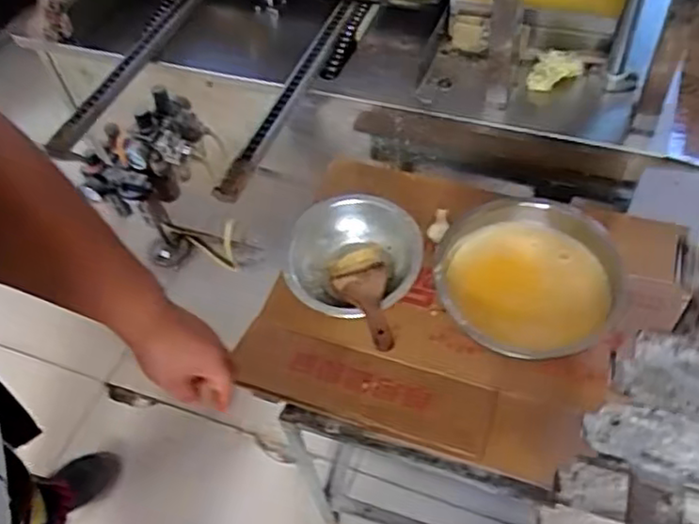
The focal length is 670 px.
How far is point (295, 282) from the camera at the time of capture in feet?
2.92

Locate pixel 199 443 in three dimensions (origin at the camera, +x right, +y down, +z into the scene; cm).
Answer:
(-31.6, 38.4, 141.1)

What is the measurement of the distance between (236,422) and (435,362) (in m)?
0.68

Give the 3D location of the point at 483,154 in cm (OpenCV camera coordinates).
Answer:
(21.1, -16.9, 105.2)

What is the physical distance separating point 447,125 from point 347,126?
0.18 metres

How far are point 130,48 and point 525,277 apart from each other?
0.76m

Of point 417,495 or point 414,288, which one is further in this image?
point 417,495

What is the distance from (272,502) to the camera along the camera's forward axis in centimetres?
132.5

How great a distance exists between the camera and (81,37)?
1151mm

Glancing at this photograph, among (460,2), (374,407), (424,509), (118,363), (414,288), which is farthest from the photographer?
(118,363)

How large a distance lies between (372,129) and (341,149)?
3.78 inches

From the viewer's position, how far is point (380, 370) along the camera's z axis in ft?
2.83

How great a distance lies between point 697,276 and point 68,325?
1511 millimetres

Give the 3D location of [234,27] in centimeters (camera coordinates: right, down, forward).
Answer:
(-20.2, -41.3, 117.5)

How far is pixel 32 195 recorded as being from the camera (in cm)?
48.4

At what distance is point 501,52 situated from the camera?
1.07 m

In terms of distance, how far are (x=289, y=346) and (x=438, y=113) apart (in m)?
0.40

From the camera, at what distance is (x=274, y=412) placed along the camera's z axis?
1.38 meters

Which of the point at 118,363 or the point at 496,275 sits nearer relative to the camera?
the point at 496,275

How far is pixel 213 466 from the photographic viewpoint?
54.38 inches

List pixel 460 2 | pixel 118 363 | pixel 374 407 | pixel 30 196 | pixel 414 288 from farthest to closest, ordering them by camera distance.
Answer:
pixel 118 363, pixel 460 2, pixel 414 288, pixel 374 407, pixel 30 196

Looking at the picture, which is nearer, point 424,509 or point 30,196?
point 30,196

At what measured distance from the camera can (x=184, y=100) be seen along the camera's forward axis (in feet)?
4.11
